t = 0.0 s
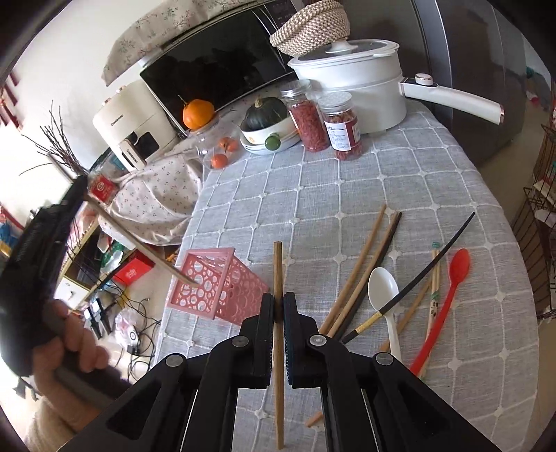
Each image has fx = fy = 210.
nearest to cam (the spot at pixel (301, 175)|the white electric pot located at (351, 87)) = The white electric pot located at (351, 87)
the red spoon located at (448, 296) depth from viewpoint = 7 inches
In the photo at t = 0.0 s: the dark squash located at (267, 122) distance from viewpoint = 16 inches
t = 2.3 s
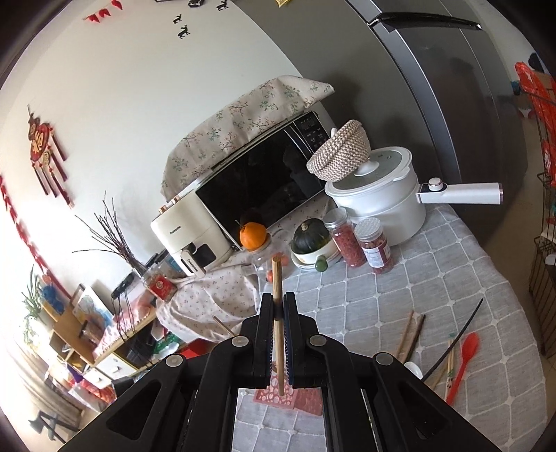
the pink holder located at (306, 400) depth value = 10 inches
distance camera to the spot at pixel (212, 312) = 30 inches
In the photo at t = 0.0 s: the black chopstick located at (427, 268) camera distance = 8 inches
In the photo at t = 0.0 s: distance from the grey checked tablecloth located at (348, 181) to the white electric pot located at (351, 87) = 7 inches
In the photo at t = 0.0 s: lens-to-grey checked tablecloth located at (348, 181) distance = 13 inches
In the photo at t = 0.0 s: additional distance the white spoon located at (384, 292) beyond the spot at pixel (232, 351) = 6 inches
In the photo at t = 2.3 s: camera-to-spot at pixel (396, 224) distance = 16 inches
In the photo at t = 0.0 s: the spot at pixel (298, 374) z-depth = 3 inches
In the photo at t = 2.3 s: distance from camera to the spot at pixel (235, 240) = 27 inches
